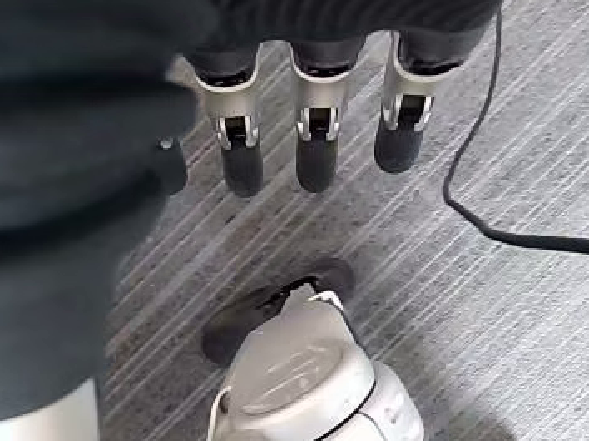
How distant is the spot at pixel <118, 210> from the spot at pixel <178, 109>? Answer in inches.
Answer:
Roughly 0.6 in.
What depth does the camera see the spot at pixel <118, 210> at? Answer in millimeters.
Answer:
Roughly 68 mm.
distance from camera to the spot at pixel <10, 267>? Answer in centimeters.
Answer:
Roughly 5.8 cm.
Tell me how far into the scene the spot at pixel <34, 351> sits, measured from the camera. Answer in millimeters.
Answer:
Roughly 65 mm.
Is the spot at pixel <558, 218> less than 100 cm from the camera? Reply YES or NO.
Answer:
YES.
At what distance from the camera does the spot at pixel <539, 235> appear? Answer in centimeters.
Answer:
Roughly 61.0 cm.
